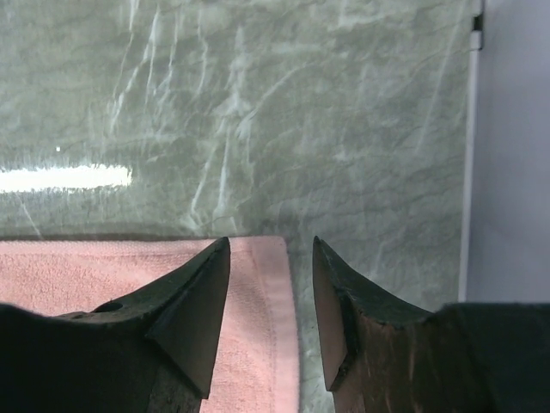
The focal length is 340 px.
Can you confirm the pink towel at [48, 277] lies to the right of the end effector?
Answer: no
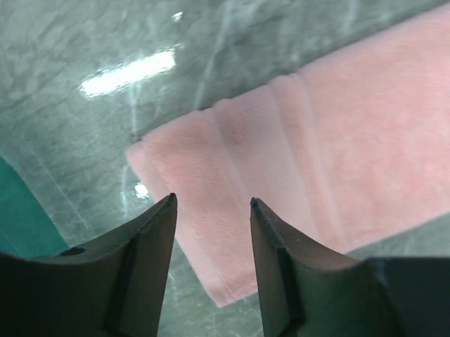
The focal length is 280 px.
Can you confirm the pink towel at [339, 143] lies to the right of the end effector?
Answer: yes
